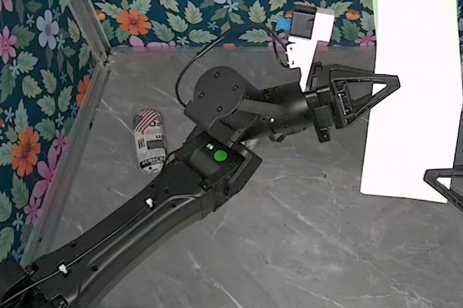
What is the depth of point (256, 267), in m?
0.868
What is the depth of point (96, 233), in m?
0.453
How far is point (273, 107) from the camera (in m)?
0.479
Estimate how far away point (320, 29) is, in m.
0.495
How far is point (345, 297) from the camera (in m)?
0.832
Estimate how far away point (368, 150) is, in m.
0.551
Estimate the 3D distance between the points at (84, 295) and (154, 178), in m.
0.132
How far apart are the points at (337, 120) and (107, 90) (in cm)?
83.2
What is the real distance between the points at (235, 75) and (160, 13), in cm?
77.2
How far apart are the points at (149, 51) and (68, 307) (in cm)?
93.3
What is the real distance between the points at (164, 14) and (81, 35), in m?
0.220
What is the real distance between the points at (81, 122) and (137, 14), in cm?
30.7
